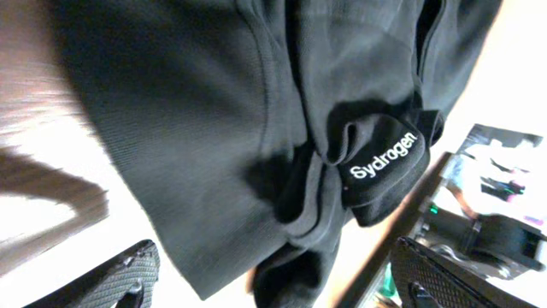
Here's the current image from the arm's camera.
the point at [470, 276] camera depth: 2.6 inches
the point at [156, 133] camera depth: 3.9 inches
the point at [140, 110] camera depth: 3.7 inches
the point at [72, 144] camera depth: 3.4 inches
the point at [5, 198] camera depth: 3.0 inches
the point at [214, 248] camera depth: 5.7 inches
